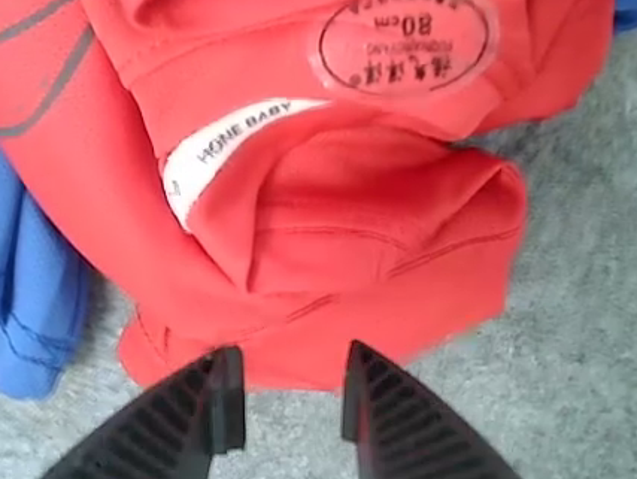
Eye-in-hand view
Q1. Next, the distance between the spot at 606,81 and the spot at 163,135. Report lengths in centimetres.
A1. Around 11.1 cm.

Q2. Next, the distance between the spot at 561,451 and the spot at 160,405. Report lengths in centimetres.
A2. Around 15.4 cm.

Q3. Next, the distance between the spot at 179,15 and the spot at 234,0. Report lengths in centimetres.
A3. Around 1.0 cm.

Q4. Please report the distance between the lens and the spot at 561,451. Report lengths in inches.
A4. Around 8.6 in.

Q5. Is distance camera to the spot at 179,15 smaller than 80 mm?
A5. No.

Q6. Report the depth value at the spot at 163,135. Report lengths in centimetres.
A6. Around 13.5 cm.

